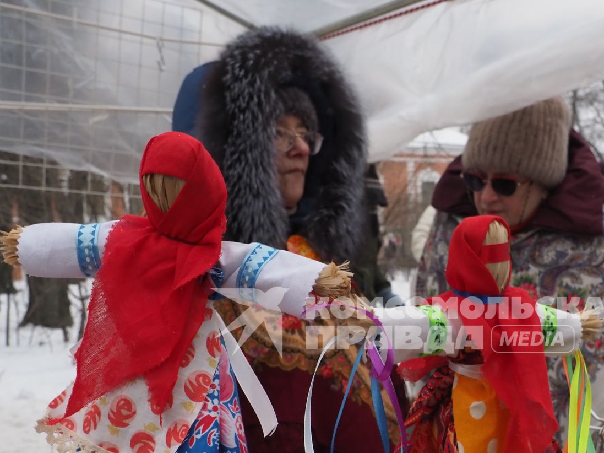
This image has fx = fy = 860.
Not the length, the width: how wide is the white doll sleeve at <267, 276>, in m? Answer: around 0.055 meters
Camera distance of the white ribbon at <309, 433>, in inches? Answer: around 31.8 inches
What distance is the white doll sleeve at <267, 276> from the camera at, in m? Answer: around 0.796 meters
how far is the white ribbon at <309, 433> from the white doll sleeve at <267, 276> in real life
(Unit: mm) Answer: around 151 millimeters
